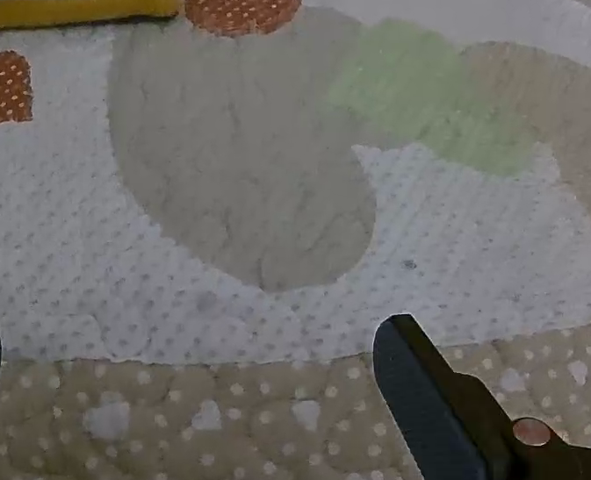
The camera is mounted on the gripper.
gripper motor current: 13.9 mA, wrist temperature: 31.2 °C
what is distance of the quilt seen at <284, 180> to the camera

0.183 m

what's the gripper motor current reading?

13.9 mA

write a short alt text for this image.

a robot gripper's view over a pale patchwork quilt with dots and hearts.

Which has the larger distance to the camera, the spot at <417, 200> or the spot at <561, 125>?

the spot at <561, 125>

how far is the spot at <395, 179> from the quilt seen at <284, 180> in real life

0.041 m

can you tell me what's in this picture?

a pale quilted cloth with beige and light green shapes and a dotted tan border, with a dark gripper finger poking in at the lower right and something yellow at the top left edge.

